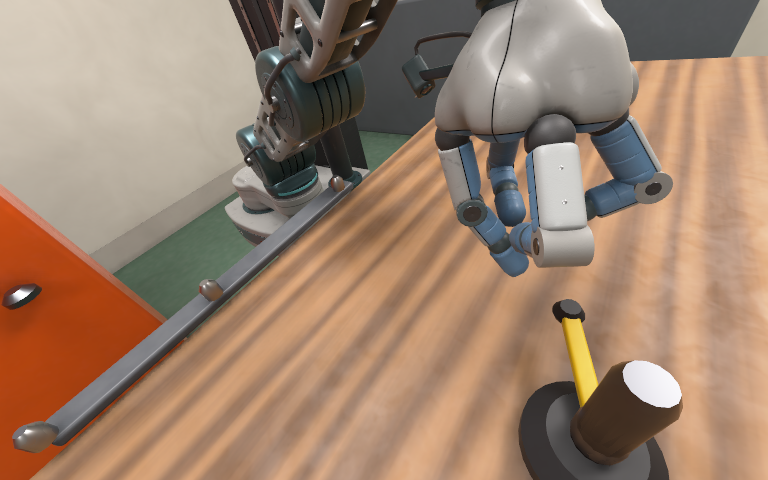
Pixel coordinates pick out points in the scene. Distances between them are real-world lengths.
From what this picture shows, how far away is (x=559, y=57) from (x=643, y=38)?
6.637 feet

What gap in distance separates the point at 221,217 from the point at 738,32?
303.0cm

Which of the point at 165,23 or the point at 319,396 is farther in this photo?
the point at 165,23

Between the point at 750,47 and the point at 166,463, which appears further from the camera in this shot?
the point at 750,47

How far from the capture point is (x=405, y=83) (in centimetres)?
233.8

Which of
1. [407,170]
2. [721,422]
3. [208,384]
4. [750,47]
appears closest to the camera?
[721,422]

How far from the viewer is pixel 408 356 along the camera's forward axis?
1.015 feet

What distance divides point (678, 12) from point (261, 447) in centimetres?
220.3

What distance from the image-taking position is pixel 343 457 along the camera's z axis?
0.836ft

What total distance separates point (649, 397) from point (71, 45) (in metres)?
2.535

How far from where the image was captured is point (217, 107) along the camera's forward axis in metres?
2.217

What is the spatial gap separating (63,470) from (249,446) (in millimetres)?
195

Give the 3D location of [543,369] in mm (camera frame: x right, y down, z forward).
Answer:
(149, 121, 275)

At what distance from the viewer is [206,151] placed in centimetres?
223.5

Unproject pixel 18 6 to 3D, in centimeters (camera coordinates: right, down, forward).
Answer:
(-173.6, -110.9, 140.2)

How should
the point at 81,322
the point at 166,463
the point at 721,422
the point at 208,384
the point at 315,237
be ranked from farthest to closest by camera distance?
the point at 81,322 → the point at 315,237 → the point at 208,384 → the point at 166,463 → the point at 721,422

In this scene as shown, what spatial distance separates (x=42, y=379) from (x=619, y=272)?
4.486ft

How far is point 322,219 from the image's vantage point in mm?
521

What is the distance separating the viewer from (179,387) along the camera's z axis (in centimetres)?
33.4

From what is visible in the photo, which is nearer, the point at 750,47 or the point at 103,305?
the point at 103,305

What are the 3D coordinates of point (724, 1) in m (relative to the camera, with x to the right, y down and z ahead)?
(1.463, -1.025, 1.268)

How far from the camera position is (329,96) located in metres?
0.314

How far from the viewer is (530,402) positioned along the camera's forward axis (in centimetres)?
23.8
